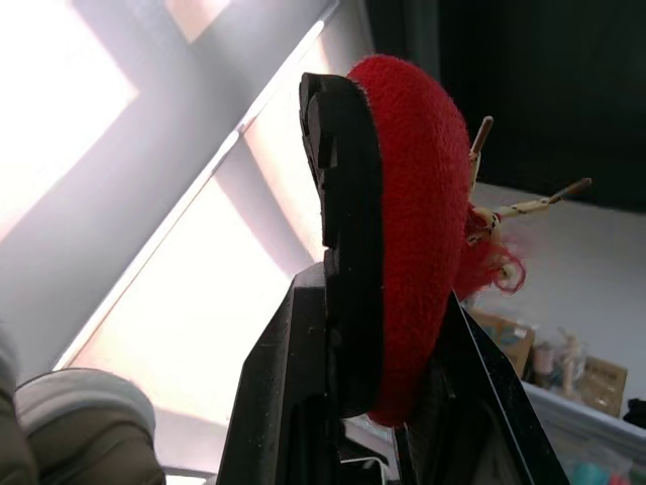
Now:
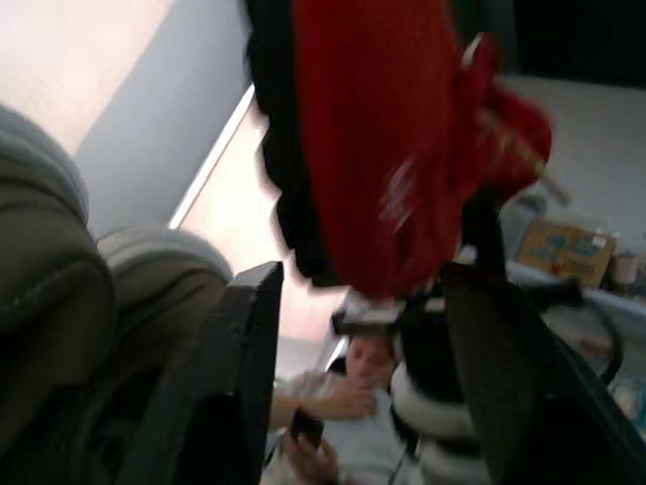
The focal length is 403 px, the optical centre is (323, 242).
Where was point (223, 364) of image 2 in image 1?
on the gripper
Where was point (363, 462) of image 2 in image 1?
out of view
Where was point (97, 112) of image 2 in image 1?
[43, 190]
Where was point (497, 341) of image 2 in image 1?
on the gripper
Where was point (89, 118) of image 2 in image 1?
[34, 195]
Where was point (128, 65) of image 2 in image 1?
[82, 148]
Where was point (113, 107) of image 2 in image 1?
[61, 186]
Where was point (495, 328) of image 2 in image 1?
on the gripper
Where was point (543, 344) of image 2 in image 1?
on the gripper
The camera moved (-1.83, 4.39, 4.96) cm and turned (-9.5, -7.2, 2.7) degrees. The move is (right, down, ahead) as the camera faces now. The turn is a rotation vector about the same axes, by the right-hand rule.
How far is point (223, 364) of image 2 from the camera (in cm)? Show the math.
In image 1: it moves with the camera, so can't triangulate
Depth ≈ 6.3 cm
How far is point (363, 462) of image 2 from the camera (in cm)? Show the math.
In image 1: out of view, so can't triangulate
Depth ≈ 93.8 cm
